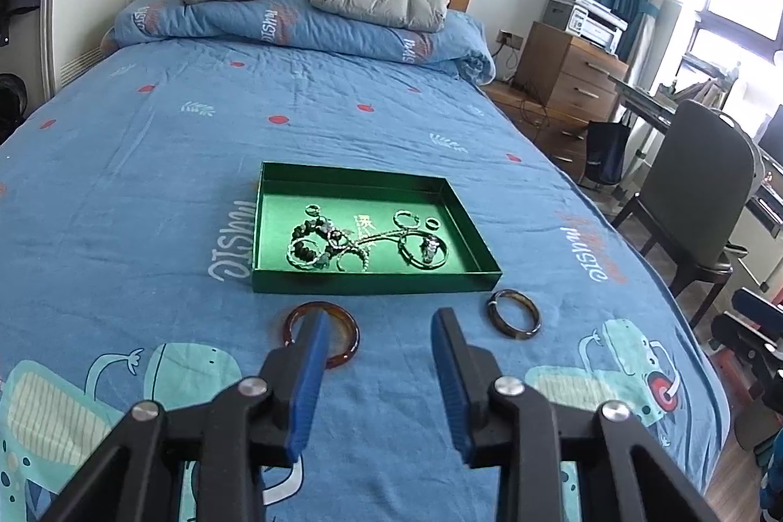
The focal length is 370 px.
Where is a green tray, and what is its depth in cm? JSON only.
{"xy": [347, 197], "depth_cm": 54.4}
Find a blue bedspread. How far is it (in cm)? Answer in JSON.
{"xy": [85, 277], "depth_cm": 31.5}
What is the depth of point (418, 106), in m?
0.99
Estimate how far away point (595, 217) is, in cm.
73.6
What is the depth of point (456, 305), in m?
0.42
